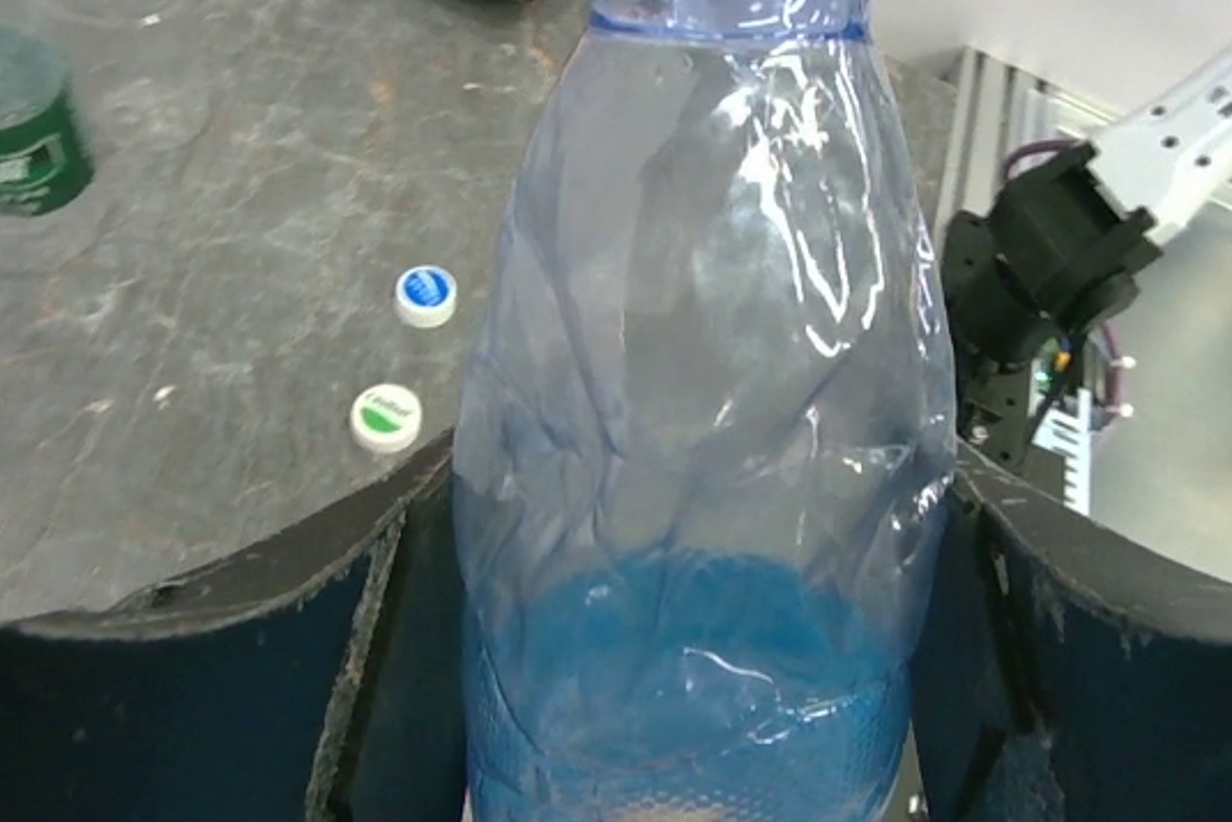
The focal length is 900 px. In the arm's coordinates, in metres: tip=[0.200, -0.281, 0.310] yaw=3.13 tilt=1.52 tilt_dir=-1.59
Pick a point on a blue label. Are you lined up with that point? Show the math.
Blue label: at (427, 284)
Spot straight below the gripper: (521, 753)
Gap right in the image ≈ -0.080 m
Gap up in the image ≈ 0.219 m
Image right, in the arm's axes = (cos(yaw), sin(yaw)) = (cos(3.13), sin(3.13)) = (-1.000, 0.012)
Image up, in the arm's axes = (-sin(yaw), cos(yaw)) = (-0.012, -1.000)
Move = gap right * image right + gap up * image up = -0.080 * (-1.000, 0.012) + 0.219 * (-0.012, -1.000) = (0.077, -0.220) m
Goal = tip + move = (0.200, -0.281) + (0.077, -0.220) = (0.277, -0.501) m
Distance to move = sqrt(0.077^2 + (-0.220)^2) = 0.233 m
Lined up (within 0.02 m)? 0.233 >= 0.02, so no
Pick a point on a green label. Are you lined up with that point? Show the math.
Green label: at (28, 169)
Spot straight below the gripper: (521, 753)
Gap right in the image ≈ -0.238 m
Gap up in the image ≈ 0.194 m
Image right, in the arm's axes = (cos(yaw), sin(yaw)) = (cos(3.13), sin(3.13)) = (-1.000, 0.012)
Image up, in the arm's axes = (-sin(yaw), cos(yaw)) = (-0.012, -1.000)
Move = gap right * image right + gap up * image up = -0.238 * (-1.000, 0.012) + 0.194 * (-0.012, -1.000) = (0.236, -0.197) m
Goal = tip + move = (0.200, -0.281) + (0.236, -0.197) = (0.436, -0.478) m
Distance to move = sqrt(0.236^2 + (-0.197)^2) = 0.307 m
Lined up (within 0.02 m)? 0.307 >= 0.02, so no
